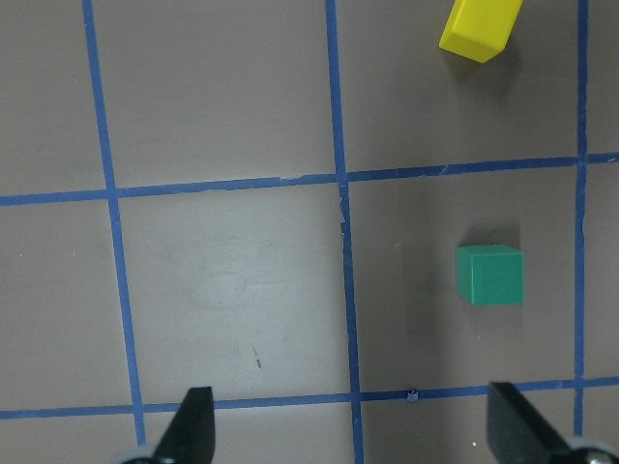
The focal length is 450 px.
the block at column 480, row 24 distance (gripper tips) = 35.6 cm
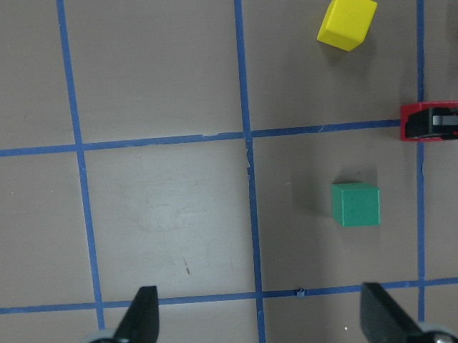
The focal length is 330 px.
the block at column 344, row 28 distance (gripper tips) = 35.5 cm
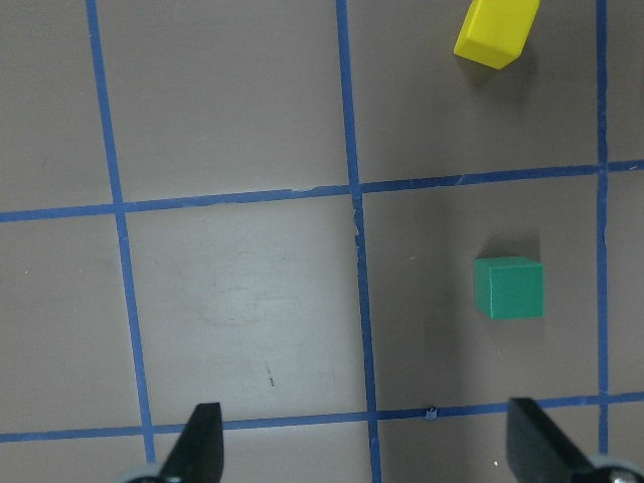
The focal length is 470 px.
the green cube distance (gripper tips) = 30.0 cm
